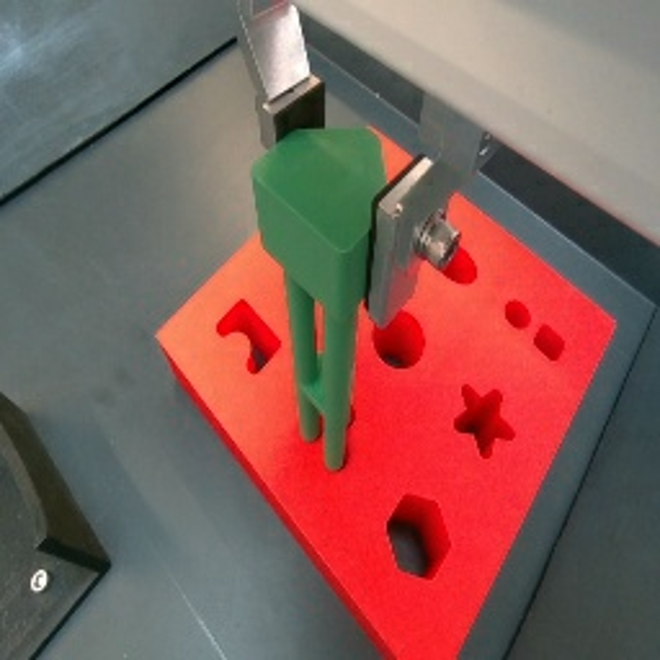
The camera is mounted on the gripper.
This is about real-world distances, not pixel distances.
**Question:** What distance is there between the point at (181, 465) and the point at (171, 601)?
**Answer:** About 6.7 centimeters

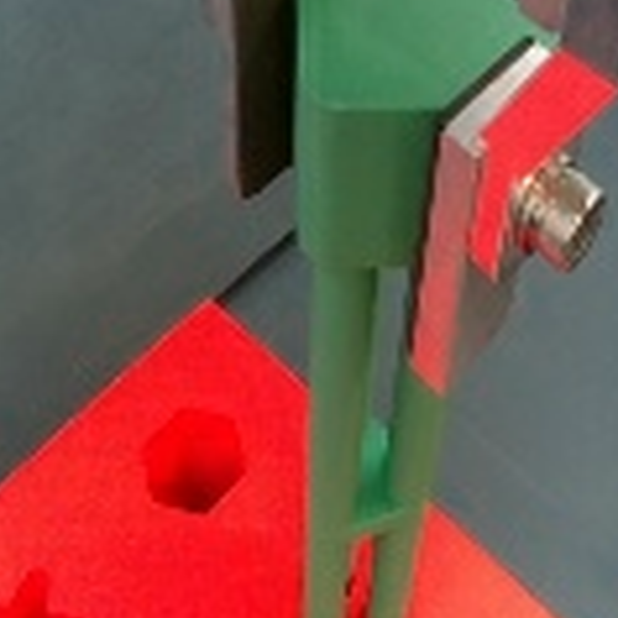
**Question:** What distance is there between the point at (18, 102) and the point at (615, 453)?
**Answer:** About 26.8 centimeters

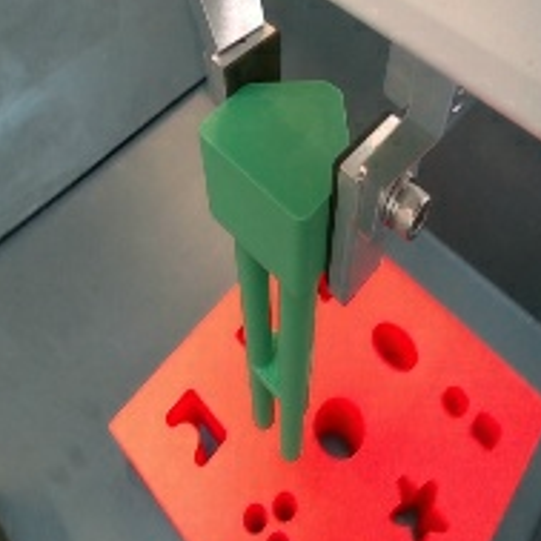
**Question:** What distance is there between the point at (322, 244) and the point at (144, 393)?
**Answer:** About 23.8 centimeters

